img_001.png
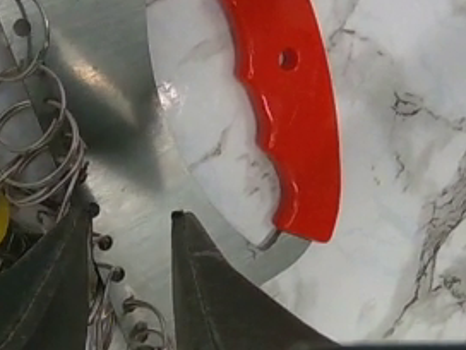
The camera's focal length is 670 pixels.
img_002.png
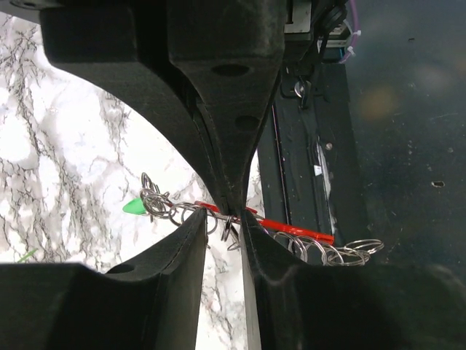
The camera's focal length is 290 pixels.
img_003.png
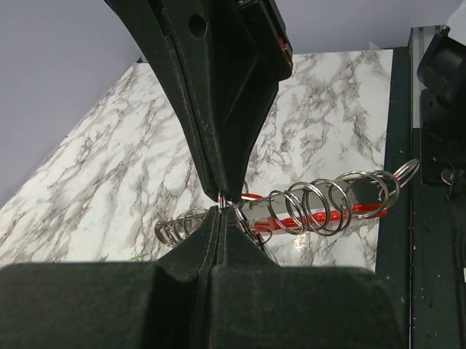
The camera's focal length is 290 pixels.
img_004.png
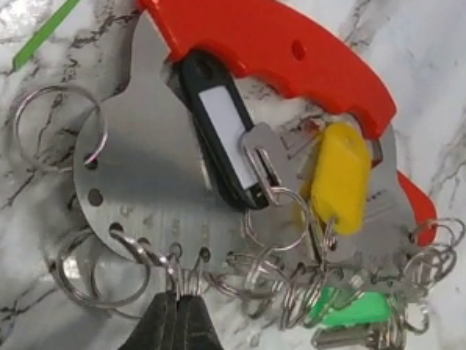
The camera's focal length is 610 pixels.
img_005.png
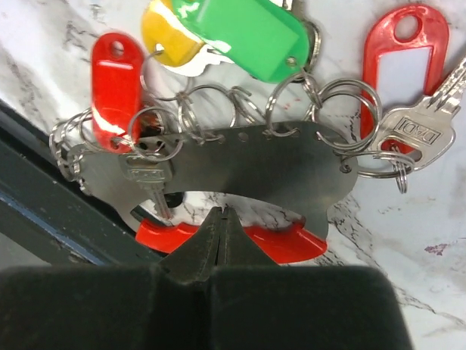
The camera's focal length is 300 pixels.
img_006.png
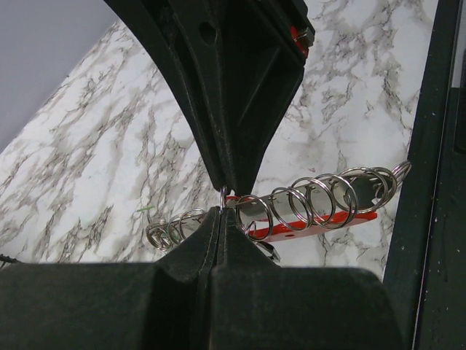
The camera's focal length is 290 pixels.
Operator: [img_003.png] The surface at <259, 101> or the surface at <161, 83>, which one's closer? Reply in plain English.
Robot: From the camera's viewpoint, the closer of the surface at <161, 83> and the surface at <259, 101> is the surface at <161, 83>.
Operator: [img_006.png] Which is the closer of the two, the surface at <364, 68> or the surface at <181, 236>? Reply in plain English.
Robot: Of the surface at <181, 236> and the surface at <364, 68>, the one nearer the lens is the surface at <181, 236>.
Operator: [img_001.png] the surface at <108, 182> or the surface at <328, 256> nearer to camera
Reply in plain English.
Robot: Looking at the surface at <108, 182> and the surface at <328, 256>, what sits nearer the lens is the surface at <108, 182>.
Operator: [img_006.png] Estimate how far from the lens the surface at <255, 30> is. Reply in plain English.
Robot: The camera depth at the surface at <255, 30> is 138 millimetres.
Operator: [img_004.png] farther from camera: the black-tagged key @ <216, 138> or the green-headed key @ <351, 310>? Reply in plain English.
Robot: Comparing how far the black-tagged key @ <216, 138> and the green-headed key @ <351, 310> are from the camera, the farther is the green-headed key.
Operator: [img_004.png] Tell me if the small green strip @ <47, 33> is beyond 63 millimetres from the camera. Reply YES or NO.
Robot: YES
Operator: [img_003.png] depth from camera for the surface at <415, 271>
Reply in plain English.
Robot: The camera depth at the surface at <415, 271> is 324 millimetres.
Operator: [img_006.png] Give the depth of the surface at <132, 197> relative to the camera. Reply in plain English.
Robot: The surface at <132, 197> is at a depth of 435 millimetres.
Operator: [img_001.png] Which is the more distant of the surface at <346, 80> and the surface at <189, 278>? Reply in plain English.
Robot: Between the surface at <189, 278> and the surface at <346, 80>, the one that lies farther from the camera is the surface at <346, 80>.
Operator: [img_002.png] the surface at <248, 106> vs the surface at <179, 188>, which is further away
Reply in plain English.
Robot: Depth comparison of the surface at <248, 106> and the surface at <179, 188>: the farther is the surface at <179, 188>.
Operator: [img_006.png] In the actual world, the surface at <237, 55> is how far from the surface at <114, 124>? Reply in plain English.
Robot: The surface at <114, 124> lies at a distance from the surface at <237, 55> of about 453 millimetres.
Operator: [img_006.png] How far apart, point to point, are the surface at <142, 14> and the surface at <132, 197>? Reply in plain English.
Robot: Measured in 3D, the distance from the surface at <142, 14> to the surface at <132, 197> is 343 millimetres.
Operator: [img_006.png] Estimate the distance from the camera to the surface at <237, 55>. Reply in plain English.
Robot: Looking through the camera, the surface at <237, 55> is about 138 millimetres away.
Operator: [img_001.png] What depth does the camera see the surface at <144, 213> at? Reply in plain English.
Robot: The camera sees the surface at <144, 213> at a depth of 184 millimetres.
